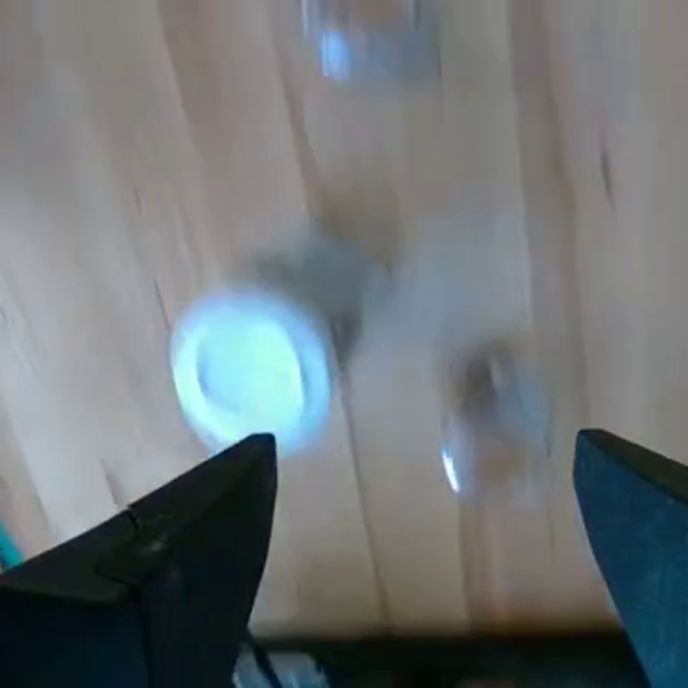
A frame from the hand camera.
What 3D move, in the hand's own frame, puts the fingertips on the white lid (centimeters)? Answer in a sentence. In the tool frame, the white lid is offset from the fingertips by 4.0 centimetres left, 0.0 centimetres up and 5.8 centimetres forward.
